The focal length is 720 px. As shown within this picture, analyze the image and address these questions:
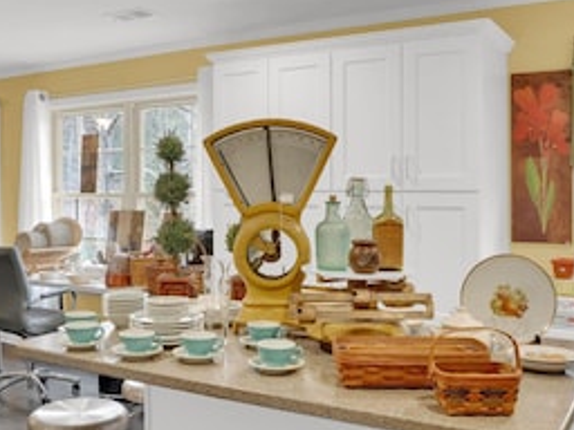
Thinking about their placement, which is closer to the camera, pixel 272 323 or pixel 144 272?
pixel 272 323

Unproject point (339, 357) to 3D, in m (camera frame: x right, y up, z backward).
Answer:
(0.12, -0.34, -1.72)

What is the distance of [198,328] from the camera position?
2193 millimetres

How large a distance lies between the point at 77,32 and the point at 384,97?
2.28 m

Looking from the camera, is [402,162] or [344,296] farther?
[402,162]

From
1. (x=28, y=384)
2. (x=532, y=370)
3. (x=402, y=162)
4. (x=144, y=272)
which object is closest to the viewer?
(x=532, y=370)

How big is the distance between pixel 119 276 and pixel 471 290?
5.43 feet

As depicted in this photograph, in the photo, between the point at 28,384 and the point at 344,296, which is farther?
the point at 28,384

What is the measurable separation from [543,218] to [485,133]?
64 centimetres

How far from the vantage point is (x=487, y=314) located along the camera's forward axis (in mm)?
2004

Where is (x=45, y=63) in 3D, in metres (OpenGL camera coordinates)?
(-2.10, 1.31, -6.03)

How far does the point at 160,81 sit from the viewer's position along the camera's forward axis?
5467 mm

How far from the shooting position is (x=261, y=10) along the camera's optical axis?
4376 millimetres

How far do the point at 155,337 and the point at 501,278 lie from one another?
0.98m

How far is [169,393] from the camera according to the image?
2157 millimetres

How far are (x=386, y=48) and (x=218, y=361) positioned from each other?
8.28ft

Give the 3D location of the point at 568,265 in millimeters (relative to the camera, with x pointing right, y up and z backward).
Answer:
(1495, -271, -3997)

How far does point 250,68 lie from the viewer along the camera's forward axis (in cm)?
439

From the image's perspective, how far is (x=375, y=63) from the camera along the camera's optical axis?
13.1 ft

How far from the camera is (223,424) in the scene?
205cm

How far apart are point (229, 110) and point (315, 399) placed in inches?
121

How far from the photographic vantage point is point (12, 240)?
6.40 meters

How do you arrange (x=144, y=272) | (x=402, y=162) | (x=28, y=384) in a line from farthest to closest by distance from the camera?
(x=28, y=384)
(x=402, y=162)
(x=144, y=272)
